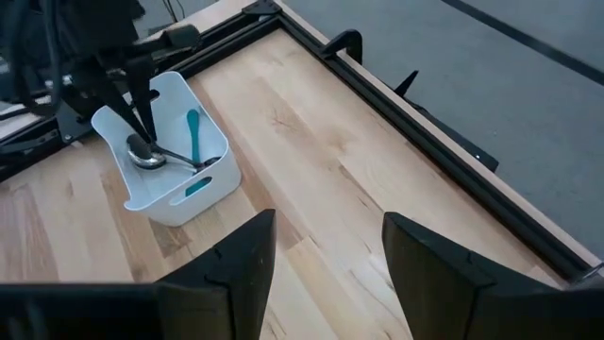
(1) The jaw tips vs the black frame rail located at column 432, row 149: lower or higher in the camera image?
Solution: lower
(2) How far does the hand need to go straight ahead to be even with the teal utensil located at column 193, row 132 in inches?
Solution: 14.4 in
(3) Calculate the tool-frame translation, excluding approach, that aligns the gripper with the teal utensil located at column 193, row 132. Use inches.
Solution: left by 7.1 in, then down by 2.1 in
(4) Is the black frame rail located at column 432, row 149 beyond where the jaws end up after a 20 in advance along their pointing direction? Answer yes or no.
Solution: no
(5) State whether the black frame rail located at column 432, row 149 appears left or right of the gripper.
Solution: right
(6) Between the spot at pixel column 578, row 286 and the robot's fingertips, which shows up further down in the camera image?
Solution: the spot at pixel column 578, row 286
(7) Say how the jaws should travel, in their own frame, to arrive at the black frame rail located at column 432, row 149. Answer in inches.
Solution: right by 6.3 in, then down by 2.3 in, then forward by 11.5 in
